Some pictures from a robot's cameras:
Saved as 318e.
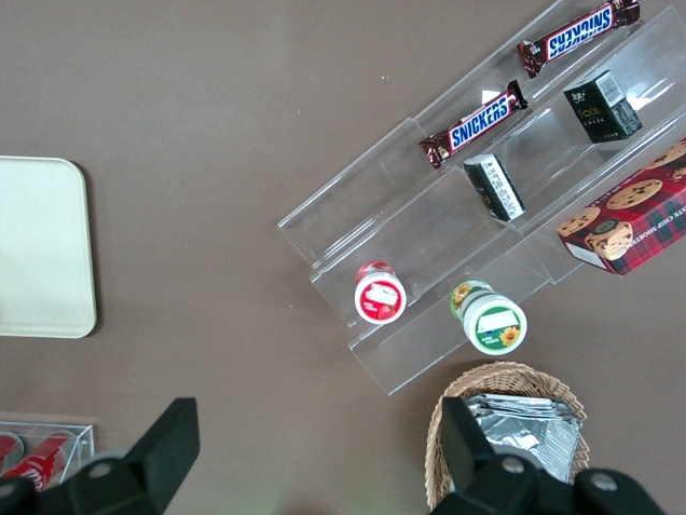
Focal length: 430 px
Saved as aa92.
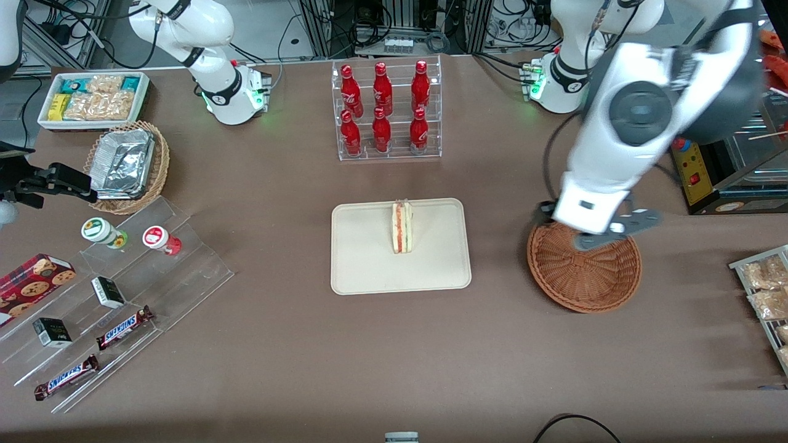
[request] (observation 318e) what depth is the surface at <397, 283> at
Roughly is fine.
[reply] 40 cm
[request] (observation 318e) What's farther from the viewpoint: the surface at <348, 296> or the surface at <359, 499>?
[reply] The surface at <359, 499>
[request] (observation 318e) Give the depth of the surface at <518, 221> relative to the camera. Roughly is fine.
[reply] 50 cm
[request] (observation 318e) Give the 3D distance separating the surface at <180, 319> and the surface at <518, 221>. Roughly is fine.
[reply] 48 cm
